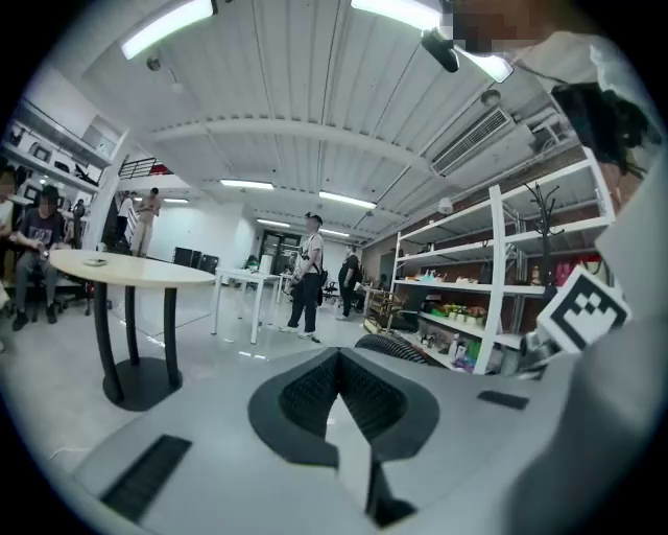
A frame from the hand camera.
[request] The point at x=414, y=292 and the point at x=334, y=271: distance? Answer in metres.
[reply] roughly 3.956 m
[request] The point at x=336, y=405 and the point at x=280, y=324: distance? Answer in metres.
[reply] roughly 1.843 m
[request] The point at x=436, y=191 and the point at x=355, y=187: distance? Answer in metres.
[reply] roughly 1.810 m
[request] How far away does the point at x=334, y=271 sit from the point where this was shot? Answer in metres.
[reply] roughly 6.007 m
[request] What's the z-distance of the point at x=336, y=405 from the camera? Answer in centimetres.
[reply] roughly 95.1 cm
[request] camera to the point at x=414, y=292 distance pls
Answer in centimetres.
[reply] roughly 229.5 cm
